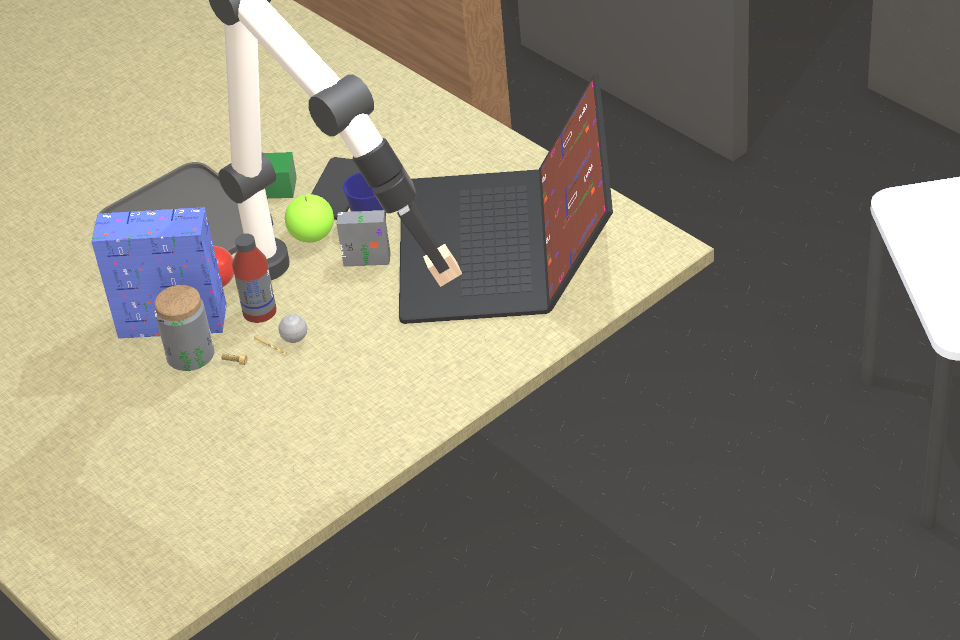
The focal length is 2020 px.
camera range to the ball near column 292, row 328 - 3.11 m
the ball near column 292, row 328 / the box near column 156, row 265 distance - 0.23 m
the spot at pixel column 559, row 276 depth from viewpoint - 3.13 m
